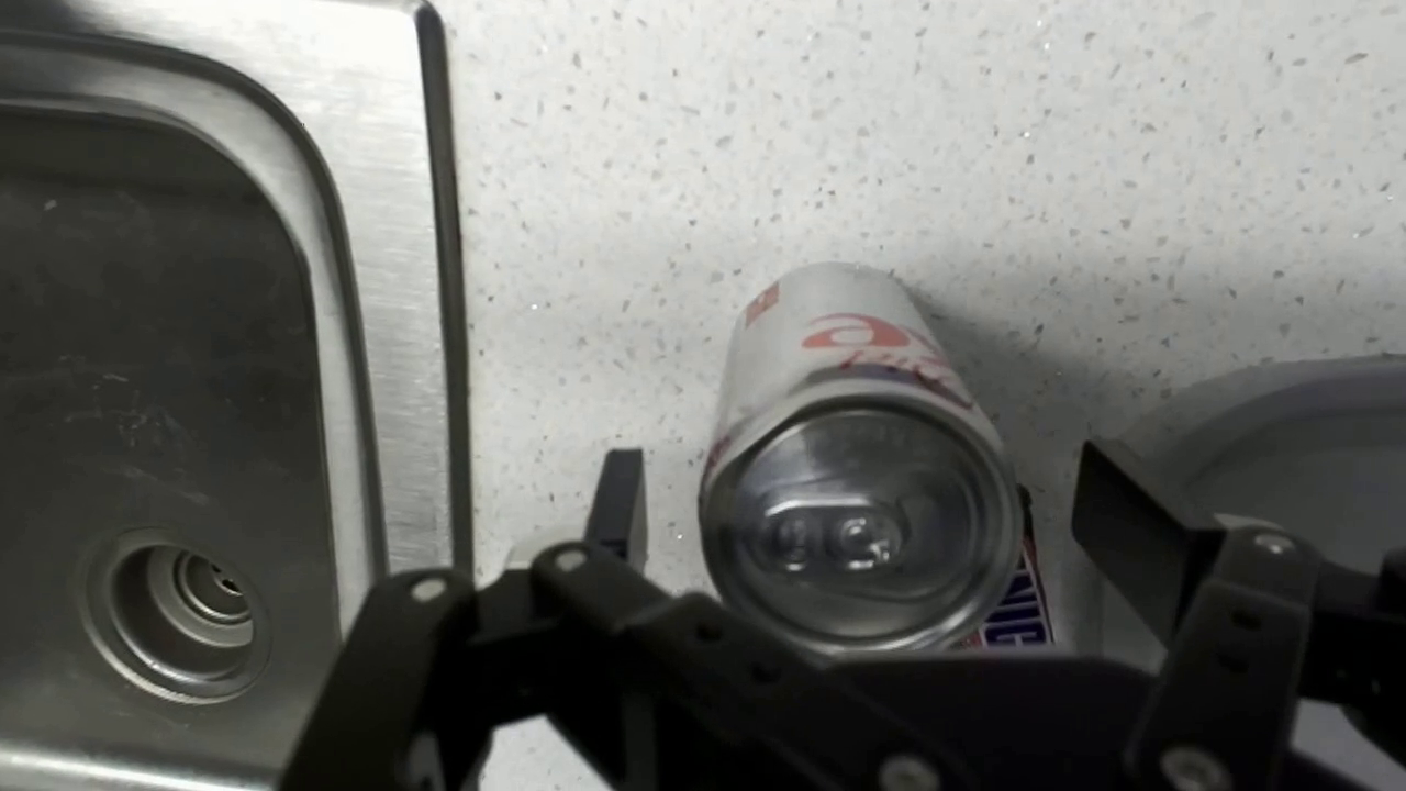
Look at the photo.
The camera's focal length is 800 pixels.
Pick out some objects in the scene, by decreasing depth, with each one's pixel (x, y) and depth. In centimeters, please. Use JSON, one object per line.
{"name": "stainless steel sink", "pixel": [233, 374], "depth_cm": 40.1}
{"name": "gray plastic bowl", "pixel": [1316, 450], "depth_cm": 22.8}
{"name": "silver soda can", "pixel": [856, 496], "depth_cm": 13.6}

